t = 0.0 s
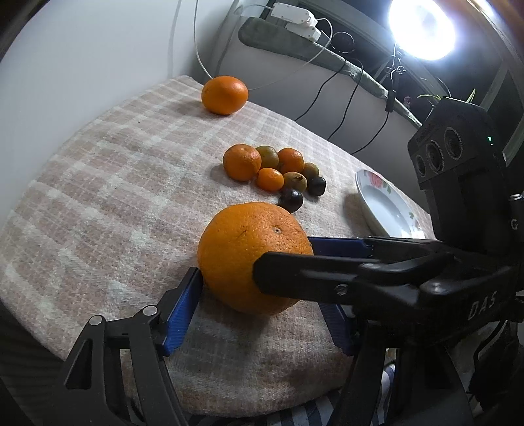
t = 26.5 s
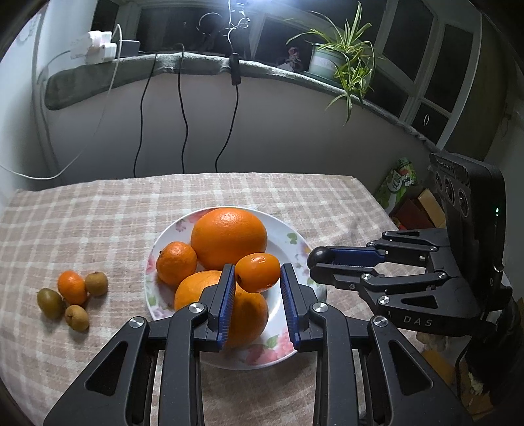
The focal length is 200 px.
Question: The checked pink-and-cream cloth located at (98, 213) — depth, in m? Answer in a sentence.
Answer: The z-distance from the camera to the checked pink-and-cream cloth located at (98, 213) is 0.218 metres.

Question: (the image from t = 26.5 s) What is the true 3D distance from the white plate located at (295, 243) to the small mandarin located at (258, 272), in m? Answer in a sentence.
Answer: distance from the white plate located at (295, 243) to the small mandarin located at (258, 272) is roughly 0.130 metres

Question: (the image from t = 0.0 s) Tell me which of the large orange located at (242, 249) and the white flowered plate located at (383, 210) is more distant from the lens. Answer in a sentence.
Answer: From the camera's viewpoint, the farther of the large orange located at (242, 249) and the white flowered plate located at (383, 210) is the white flowered plate.

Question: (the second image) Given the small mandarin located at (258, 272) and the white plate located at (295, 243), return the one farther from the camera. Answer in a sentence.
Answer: Seen from the camera, of the small mandarin located at (258, 272) and the white plate located at (295, 243) the further one is the white plate.

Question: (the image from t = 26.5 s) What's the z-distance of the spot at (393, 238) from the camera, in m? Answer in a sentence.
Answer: The spot at (393, 238) is at a depth of 0.164 metres.

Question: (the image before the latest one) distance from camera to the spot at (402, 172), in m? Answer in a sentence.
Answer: The distance between the lens and the spot at (402, 172) is 0.540 metres.

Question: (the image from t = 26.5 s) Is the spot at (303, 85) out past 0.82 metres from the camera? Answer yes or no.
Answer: no

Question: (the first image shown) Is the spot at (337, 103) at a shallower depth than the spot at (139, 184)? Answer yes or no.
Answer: no

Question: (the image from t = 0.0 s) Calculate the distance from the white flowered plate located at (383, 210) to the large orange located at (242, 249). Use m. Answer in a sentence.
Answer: The vector from the white flowered plate located at (383, 210) to the large orange located at (242, 249) has a length of 0.309 metres.

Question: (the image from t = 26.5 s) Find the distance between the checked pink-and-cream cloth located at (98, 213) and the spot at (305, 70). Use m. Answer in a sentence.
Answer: A straight line from the checked pink-and-cream cloth located at (98, 213) to the spot at (305, 70) would be 1.204 metres long.

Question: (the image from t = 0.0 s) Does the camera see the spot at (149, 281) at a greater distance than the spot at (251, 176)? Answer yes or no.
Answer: no

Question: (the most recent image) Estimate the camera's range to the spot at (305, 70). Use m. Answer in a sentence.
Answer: Looking through the camera, the spot at (305, 70) is about 0.915 metres away.

